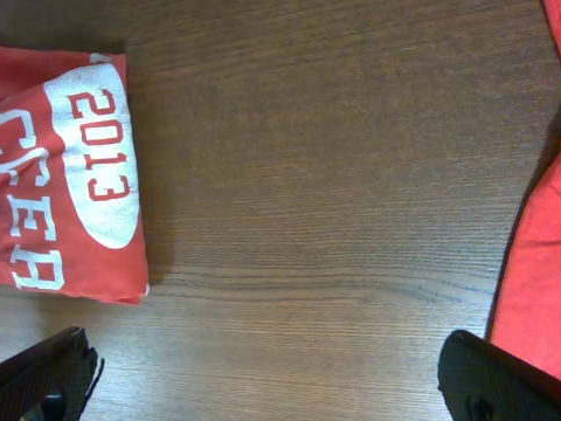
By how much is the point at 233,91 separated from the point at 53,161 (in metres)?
0.145

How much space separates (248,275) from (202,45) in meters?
0.174

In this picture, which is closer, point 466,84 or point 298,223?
point 466,84

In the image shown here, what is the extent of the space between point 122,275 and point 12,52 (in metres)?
0.198

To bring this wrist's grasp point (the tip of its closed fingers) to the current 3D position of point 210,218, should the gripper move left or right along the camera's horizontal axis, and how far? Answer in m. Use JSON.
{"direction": "left", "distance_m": 0.050}

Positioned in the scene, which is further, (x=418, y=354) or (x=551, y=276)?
(x=418, y=354)

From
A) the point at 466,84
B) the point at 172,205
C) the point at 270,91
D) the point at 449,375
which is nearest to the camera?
the point at 449,375

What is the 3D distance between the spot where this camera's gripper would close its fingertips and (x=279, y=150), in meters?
0.191

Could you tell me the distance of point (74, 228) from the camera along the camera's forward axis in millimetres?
284

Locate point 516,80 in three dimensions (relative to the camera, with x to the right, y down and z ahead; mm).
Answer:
(140, -78, 229)

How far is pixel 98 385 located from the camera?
35.8 cm

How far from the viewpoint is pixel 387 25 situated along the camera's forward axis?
0.780ft

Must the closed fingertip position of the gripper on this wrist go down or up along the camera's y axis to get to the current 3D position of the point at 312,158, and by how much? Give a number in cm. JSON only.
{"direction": "up", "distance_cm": 7.1}

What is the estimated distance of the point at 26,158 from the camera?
0.275 metres

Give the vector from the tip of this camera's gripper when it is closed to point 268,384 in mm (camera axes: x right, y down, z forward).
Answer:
(-6, 110, 220)

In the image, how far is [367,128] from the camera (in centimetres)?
25.4

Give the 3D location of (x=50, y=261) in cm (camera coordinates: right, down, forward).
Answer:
(-18.2, 4.0, 29.2)

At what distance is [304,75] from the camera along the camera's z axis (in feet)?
0.838

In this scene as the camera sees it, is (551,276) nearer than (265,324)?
Yes

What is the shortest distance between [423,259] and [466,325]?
0.186 ft

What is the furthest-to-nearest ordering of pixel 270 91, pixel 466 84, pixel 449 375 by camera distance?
pixel 270 91 > pixel 466 84 > pixel 449 375

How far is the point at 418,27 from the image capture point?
0.769ft

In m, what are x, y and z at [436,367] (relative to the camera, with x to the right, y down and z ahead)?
(0.114, 0.115, 0.280)

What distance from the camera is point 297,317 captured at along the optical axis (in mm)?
295

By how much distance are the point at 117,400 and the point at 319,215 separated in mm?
270

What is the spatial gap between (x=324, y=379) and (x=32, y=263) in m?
0.251

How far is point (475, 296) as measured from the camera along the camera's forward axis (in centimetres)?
26.3
